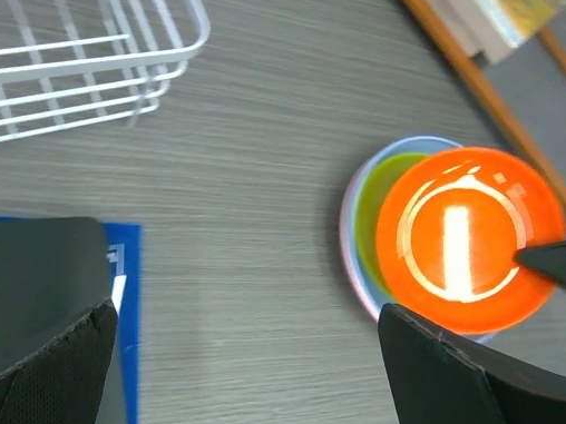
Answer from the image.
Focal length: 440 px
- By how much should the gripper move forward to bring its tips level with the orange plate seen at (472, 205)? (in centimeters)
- About 18.6 cm, forward only.
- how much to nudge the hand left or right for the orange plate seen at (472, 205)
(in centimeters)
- Close to 18.2 cm right.
